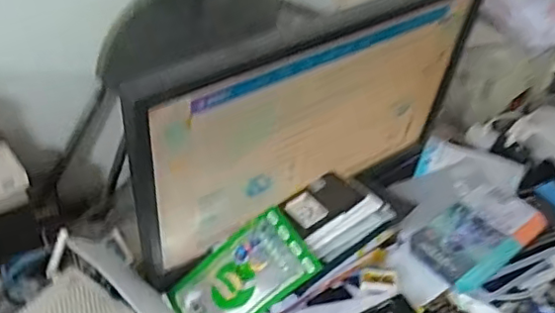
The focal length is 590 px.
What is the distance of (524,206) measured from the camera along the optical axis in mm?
761

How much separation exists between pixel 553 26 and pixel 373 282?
43.1cm

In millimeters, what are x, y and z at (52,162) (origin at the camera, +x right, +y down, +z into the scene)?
(-287, 9, 758)

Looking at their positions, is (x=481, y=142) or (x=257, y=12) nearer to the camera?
(x=257, y=12)

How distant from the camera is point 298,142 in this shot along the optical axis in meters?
0.673

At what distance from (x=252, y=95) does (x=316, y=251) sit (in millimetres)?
201

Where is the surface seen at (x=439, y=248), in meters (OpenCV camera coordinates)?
(0.195, 0.110, 0.701)

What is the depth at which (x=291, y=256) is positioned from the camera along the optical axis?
25.18 inches

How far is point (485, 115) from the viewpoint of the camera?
0.941 m

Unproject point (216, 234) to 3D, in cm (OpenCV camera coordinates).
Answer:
(-7.1, 9.0, 68.2)

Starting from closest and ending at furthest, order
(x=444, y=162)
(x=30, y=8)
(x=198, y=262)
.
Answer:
(x=198, y=262)
(x=444, y=162)
(x=30, y=8)

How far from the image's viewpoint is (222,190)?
2.103 ft

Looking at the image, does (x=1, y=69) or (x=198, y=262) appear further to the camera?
(x=1, y=69)

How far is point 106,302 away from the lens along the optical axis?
64.6cm

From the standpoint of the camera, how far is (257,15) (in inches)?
29.23

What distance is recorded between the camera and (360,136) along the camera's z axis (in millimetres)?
749

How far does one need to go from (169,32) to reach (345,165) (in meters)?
0.276

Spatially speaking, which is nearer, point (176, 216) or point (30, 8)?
point (176, 216)

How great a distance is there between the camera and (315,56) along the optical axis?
58.0 cm

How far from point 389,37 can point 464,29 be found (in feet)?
0.384

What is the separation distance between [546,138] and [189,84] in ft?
2.168

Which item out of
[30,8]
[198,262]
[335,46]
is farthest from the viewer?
[30,8]

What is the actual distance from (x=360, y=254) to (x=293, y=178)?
0.121 meters
